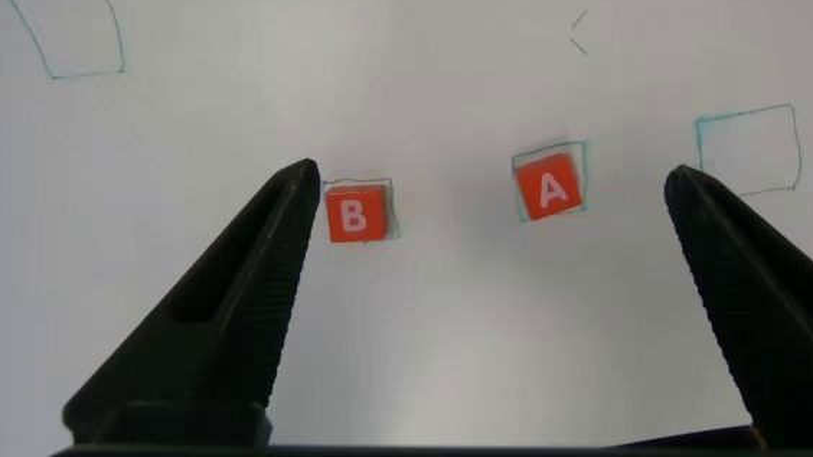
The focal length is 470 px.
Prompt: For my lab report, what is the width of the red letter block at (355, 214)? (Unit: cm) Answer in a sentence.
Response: The red letter block at (355, 214) is approximately 3.1 cm in width.

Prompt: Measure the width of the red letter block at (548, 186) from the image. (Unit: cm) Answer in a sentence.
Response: The width of the red letter block at (548, 186) is 3.0 cm.

